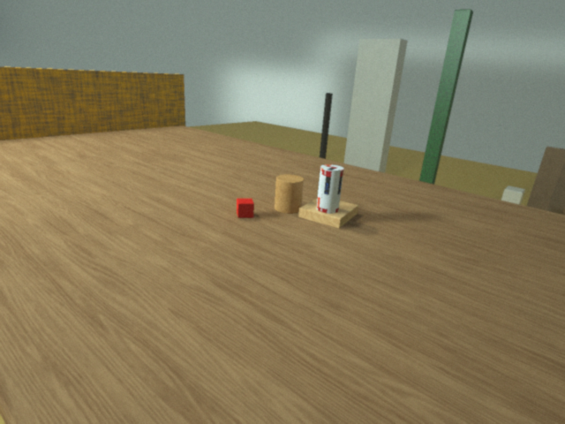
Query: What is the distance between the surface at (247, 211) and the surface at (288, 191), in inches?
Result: 2.9
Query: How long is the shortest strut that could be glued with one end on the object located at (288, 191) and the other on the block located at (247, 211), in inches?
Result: 1.7
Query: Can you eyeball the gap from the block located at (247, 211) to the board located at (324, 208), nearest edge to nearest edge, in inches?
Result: 2.9
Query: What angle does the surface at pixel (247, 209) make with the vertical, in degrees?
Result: 0
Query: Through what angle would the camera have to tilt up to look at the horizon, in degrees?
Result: 21
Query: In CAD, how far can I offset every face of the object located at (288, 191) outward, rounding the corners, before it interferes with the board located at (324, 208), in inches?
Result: 0.4
